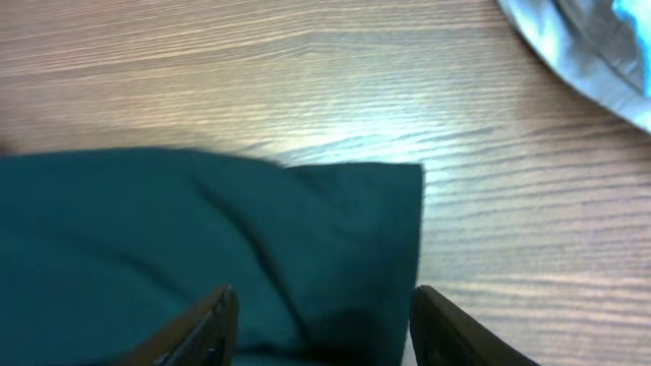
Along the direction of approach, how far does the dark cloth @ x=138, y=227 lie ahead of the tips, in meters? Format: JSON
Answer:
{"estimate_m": 0.178}
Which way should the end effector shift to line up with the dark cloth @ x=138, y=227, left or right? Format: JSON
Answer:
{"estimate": "left"}
